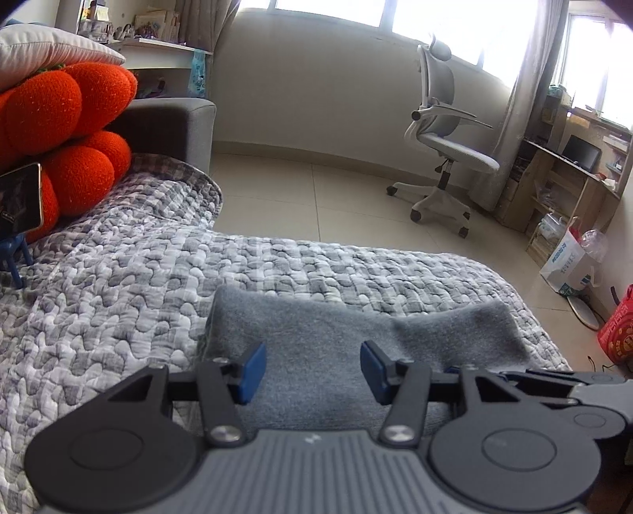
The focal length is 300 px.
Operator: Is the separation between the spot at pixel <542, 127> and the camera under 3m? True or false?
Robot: true
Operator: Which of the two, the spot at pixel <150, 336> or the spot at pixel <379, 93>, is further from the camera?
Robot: the spot at pixel <379, 93>
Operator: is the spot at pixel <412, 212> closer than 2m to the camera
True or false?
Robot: true
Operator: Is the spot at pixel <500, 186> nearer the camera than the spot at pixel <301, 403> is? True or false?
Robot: false
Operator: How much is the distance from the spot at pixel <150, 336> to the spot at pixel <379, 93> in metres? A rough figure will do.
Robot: about 2.1m
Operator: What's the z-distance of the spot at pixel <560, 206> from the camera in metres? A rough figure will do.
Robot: about 1.5m
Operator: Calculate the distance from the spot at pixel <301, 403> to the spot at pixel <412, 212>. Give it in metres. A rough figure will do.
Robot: about 1.6m
